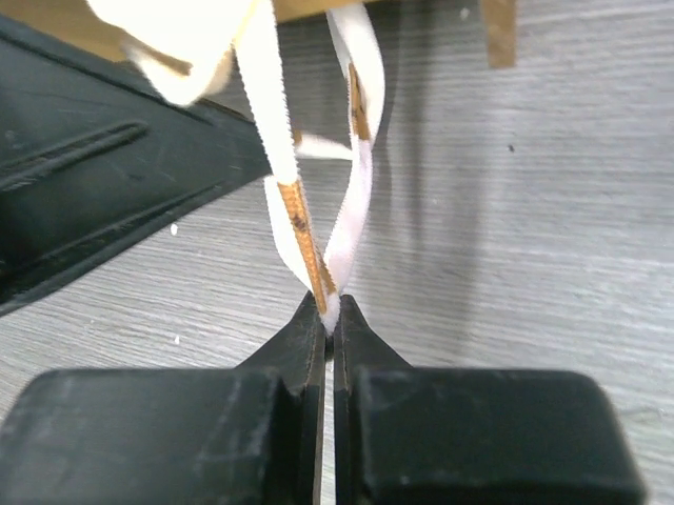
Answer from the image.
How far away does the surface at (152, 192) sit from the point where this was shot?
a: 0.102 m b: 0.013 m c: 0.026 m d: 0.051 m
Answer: a: 0.102 m
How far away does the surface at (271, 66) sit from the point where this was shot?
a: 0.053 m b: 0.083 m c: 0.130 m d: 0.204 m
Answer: b: 0.083 m
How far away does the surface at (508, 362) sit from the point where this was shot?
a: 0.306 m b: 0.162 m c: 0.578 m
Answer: b: 0.162 m
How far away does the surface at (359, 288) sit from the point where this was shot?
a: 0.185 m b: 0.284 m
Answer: a: 0.185 m
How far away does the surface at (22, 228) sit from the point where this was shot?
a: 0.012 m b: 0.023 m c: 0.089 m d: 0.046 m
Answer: c: 0.089 m
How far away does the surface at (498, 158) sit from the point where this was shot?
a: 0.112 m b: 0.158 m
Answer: b: 0.158 m
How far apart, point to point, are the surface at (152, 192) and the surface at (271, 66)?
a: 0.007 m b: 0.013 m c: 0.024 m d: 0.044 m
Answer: d: 0.044 m
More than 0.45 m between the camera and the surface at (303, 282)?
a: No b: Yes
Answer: a: No
